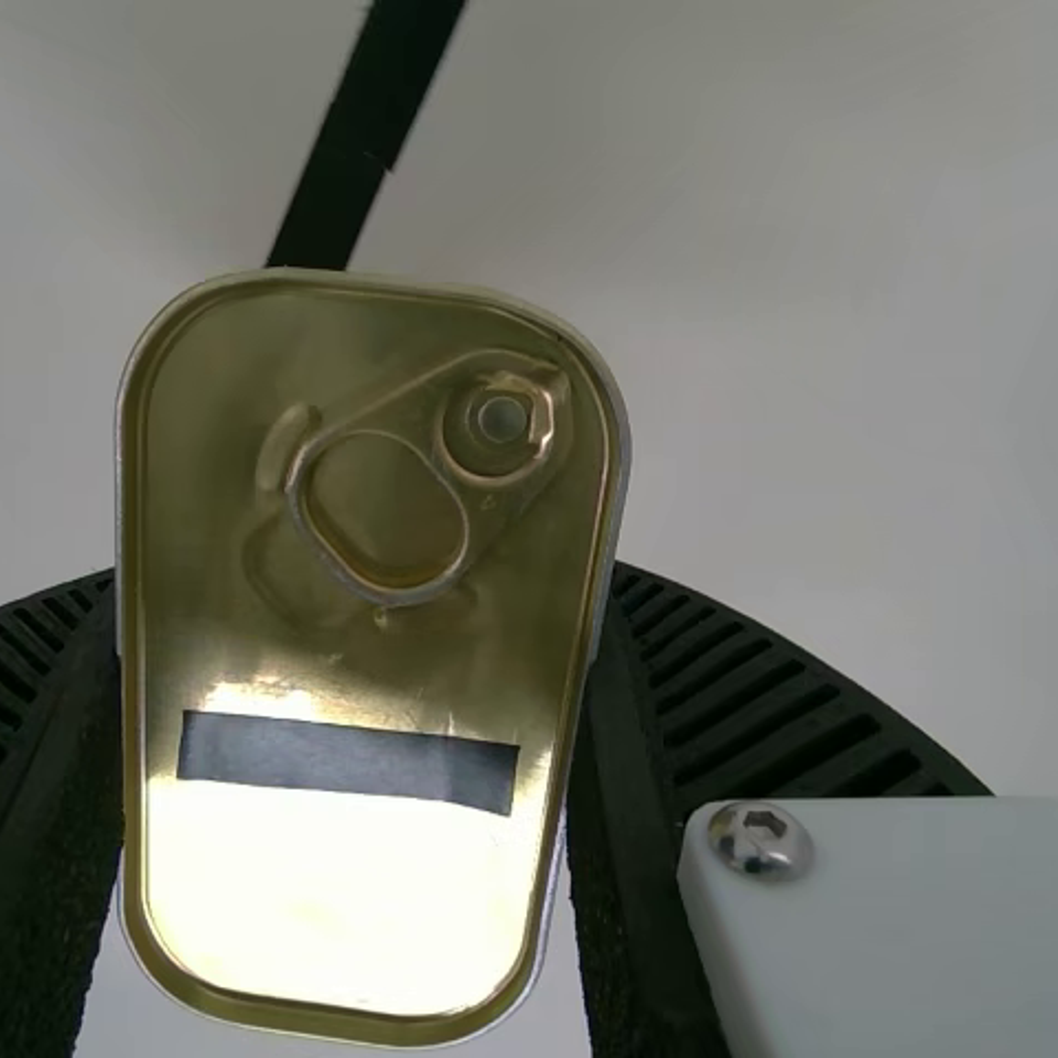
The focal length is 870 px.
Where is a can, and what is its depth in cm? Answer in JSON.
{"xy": [375, 468], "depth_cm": 9.3}
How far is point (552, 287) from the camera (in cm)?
21.3
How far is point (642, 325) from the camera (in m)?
0.215
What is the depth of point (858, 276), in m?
0.213
